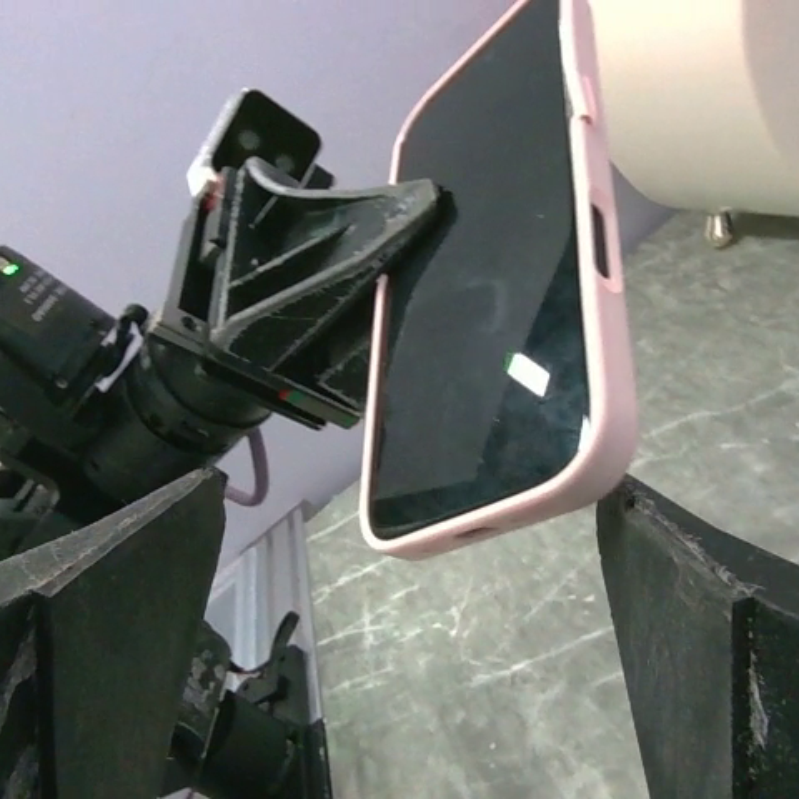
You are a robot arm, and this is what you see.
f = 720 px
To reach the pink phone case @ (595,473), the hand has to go right.
